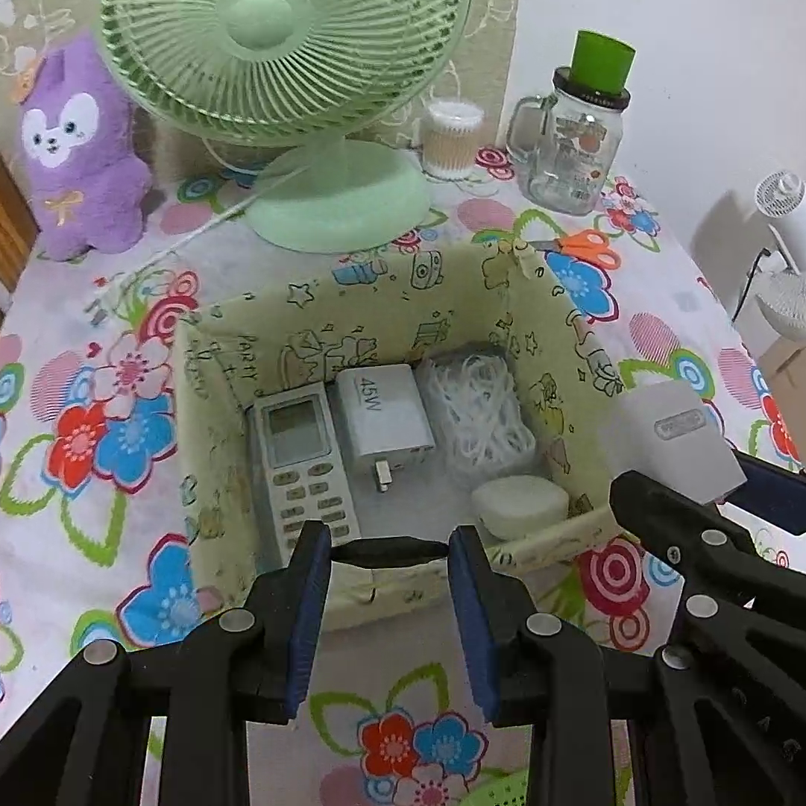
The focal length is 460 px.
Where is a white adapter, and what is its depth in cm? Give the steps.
Pixel: (382, 412)
Endpoints: (371, 367), (396, 470)
Size in the image = sqrt((396 - 371)**2 + (470 - 367)**2) = 106 px
True size ~ 6.2 cm
Distance from the camera = focal length * true size / size in the image = 460 * 6.2 / 106 = 26.9 cm
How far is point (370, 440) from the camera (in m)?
0.248
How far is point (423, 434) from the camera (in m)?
0.255
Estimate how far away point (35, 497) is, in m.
0.258
